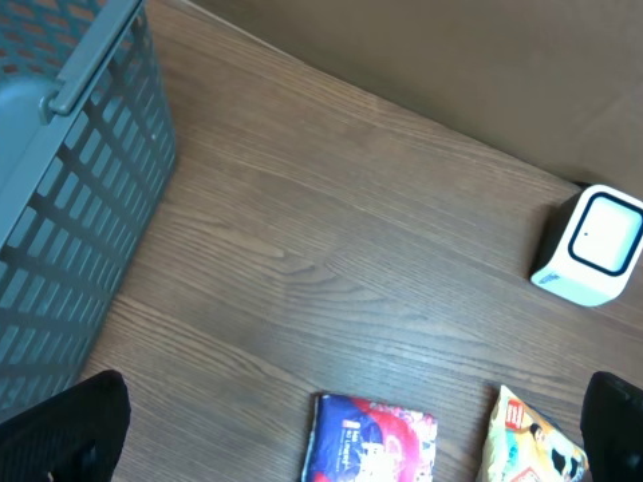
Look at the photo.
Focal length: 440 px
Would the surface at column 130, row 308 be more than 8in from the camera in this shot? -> Yes.
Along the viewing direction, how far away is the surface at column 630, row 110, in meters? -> 0.439
